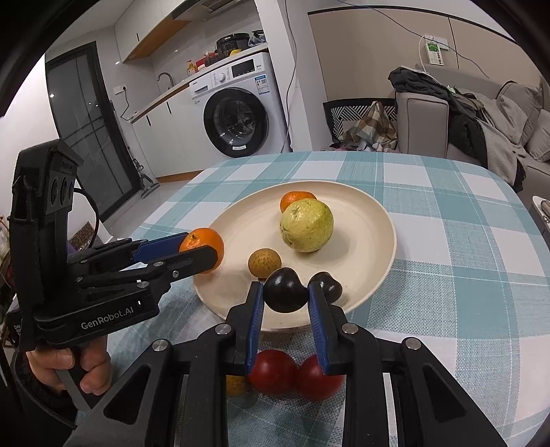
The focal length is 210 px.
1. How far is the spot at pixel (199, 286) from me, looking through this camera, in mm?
170 mm
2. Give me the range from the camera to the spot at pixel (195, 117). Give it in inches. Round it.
51 in
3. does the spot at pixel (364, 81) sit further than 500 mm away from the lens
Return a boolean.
true
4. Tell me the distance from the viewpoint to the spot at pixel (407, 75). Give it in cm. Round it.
59 cm
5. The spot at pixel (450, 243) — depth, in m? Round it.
0.17 m
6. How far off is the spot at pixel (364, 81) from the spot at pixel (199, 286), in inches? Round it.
64 in
